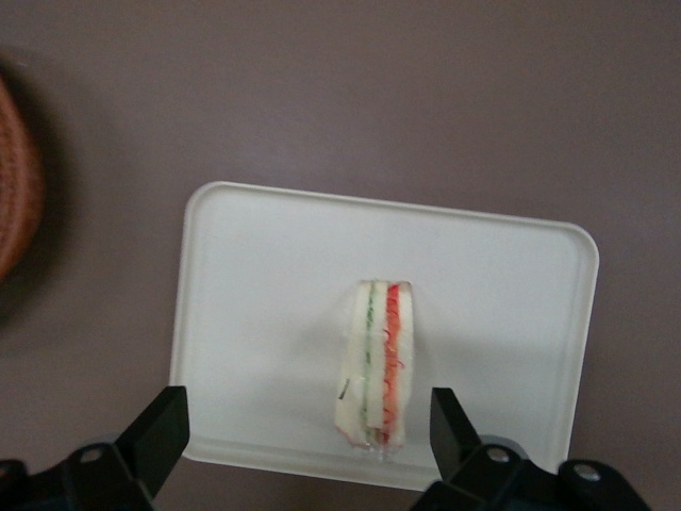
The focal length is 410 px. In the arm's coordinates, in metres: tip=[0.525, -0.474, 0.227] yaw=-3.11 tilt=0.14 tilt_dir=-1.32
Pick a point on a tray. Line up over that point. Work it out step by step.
Tray: at (255, 319)
Spot straight below the gripper: (337, 310)
Offset right in the image ≈ -0.076 m
Offset up in the image ≈ -0.009 m
Image right, in the arm's axes = (cos(yaw), sin(yaw)) = (cos(-3.11), sin(-3.11)) = (-1.000, -0.032)
Image up, in the arm's axes = (-sin(yaw), cos(yaw)) = (0.032, -1.000)
Move = offset right · image right + offset up · image up = -0.076 · (-1.000, -0.032) + (-0.009) · (0.032, -1.000) = (0.076, 0.011) m
Target = tip + move = (0.525, -0.474) + (0.076, 0.011) = (0.601, -0.463) m
Distance to move = √(0.076² + 0.011²) = 0.077 m
Lined up before the move (within 0.02 m)? 0.077 ≥ 0.02, so no
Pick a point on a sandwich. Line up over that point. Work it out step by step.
Sandwich: at (378, 362)
Spot straight below the gripper: (337, 310)
Offset right in the image ≈ 0.037 m
Offset up in the image ≈ -0.042 m
Image right, in the arm's axes = (cos(yaw), sin(yaw)) = (cos(-3.11), sin(-3.11)) = (-1.000, -0.032)
Image up, in the arm's axes = (-sin(yaw), cos(yaw)) = (0.032, -1.000)
Move = offset right · image right + offset up · image up = 0.037 · (-1.000, -0.032) + (-0.042) · (0.032, -1.000) = (-0.038, 0.041) m
Target = tip + move = (0.525, -0.474) + (-0.038, 0.041) = (0.487, -0.433) m
Distance to move = √((-0.038)² + 0.041²) = 0.056 m
Lined up before the move (within 0.02 m)? 0.056 ≥ 0.02, so no
